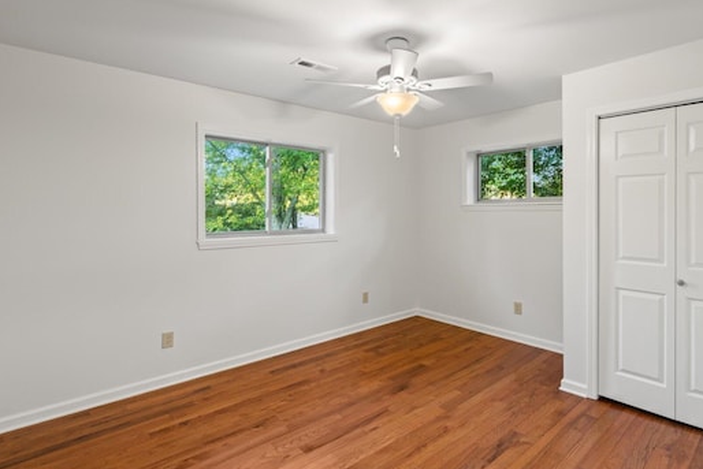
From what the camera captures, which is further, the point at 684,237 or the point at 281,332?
the point at 281,332

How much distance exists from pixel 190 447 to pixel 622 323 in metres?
2.82

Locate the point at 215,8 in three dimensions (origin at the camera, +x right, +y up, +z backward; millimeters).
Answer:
(-681, 1143, -2015)

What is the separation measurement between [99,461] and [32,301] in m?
1.11

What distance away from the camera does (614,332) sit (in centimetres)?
267

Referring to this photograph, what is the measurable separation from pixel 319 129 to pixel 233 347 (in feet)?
7.13

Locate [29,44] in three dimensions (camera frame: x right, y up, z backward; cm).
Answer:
(-194, 116, -252)

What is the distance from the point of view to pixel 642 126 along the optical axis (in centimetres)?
243

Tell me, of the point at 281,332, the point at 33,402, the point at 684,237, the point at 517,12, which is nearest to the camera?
the point at 517,12

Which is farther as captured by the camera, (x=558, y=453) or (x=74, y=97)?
(x=74, y=97)

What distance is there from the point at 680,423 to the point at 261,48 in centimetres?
350

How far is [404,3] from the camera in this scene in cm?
187

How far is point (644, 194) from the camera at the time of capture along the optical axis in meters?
2.45

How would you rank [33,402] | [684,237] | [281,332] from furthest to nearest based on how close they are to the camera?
[281,332] > [33,402] > [684,237]

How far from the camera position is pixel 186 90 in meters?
3.20

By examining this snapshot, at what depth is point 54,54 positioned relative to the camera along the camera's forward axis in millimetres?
2663

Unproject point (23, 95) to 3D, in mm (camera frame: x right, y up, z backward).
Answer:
(-2030, 878, -2612)

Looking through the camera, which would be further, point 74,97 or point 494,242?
point 494,242

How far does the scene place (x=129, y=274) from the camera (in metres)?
3.04

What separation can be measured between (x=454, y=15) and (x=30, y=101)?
104 inches

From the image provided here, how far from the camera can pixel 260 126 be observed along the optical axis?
3591 mm

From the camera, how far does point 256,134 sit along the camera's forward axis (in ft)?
11.7

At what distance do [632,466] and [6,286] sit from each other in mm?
3715
